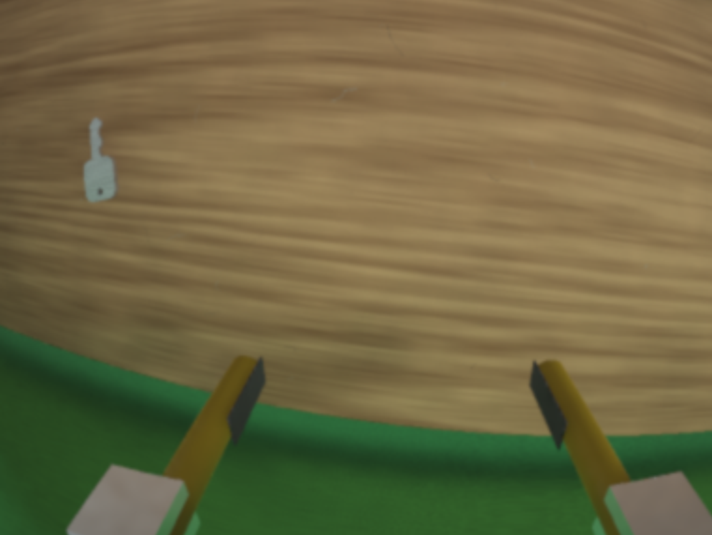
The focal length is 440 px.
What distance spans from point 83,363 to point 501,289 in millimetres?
285

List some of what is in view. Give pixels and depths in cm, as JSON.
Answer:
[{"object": "key", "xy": [99, 169], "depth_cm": 21.8}]

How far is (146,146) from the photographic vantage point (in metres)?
0.214

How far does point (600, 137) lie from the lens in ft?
0.593

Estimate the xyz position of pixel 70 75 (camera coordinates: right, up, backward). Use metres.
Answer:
(-0.180, 0.113, -0.214)

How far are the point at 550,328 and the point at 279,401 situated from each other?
0.485 feet

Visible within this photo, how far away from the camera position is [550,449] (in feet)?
0.751

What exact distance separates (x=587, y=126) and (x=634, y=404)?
0.156m

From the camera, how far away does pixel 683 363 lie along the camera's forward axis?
19.5cm

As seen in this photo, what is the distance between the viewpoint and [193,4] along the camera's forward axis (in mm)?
196

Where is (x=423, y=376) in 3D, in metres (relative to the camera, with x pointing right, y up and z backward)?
(0.033, -0.056, -0.216)

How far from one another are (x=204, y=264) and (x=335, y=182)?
0.082m

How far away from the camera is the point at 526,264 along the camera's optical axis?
0.198m

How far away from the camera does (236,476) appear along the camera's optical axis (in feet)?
0.636

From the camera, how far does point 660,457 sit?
0.209 metres
